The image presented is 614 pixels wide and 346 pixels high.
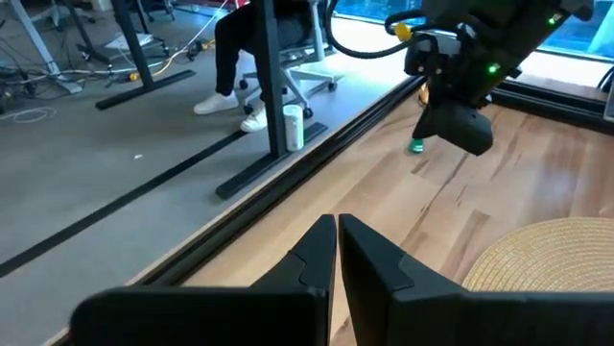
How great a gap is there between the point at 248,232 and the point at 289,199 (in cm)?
6.6

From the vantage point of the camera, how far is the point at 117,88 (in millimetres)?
2334

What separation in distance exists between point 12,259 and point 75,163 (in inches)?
23.92

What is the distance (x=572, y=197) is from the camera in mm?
372

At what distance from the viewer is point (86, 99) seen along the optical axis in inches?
86.97

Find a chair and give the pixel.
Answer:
[296,75]

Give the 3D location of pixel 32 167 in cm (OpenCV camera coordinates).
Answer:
(-147.5, -4.7, 163.2)

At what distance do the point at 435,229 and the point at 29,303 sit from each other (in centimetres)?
136.8

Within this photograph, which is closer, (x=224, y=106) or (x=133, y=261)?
(x=133, y=261)

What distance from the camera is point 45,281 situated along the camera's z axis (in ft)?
3.674

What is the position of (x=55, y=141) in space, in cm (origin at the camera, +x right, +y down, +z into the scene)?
(-150.0, -20.5, 181.0)

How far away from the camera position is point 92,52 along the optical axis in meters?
2.612

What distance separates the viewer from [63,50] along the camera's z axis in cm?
270.5

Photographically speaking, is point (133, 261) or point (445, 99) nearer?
point (445, 99)

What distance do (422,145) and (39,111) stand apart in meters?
2.630

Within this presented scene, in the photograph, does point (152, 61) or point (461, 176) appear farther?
point (152, 61)

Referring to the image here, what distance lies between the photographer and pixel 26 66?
244.4 cm

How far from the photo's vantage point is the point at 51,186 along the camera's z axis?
4.947ft
